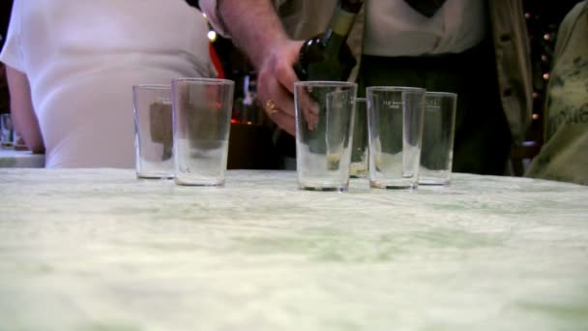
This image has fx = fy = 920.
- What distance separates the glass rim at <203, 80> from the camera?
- Approximately 40.4 in.
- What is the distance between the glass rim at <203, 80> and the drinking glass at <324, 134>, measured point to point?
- Approximately 5.8 in.
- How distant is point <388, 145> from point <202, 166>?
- Approximately 8.3 in.
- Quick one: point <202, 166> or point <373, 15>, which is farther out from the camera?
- Point <373, 15>.
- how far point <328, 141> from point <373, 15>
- Approximately 22.4 in.
